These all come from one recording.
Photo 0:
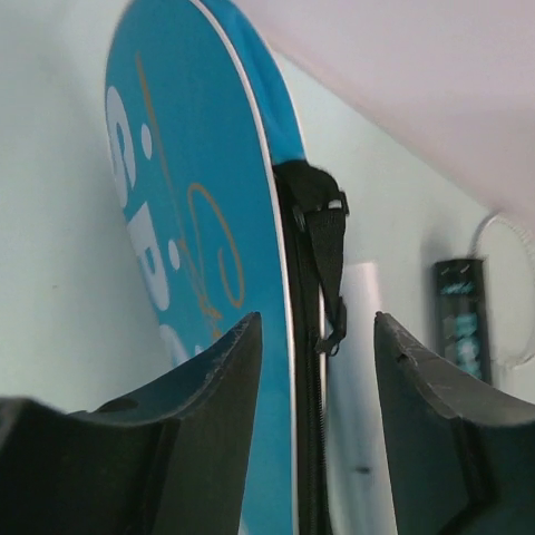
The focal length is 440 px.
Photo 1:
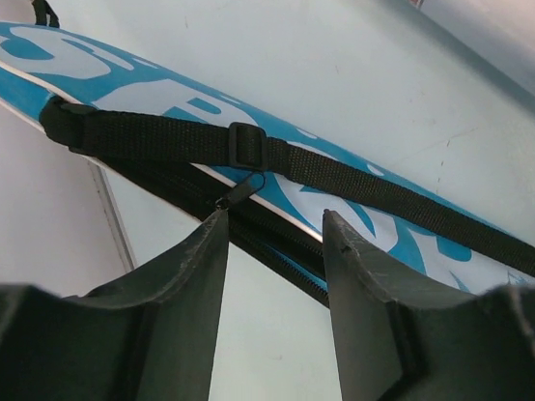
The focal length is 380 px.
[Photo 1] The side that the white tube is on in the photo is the right.
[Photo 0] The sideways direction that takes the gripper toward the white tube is right.
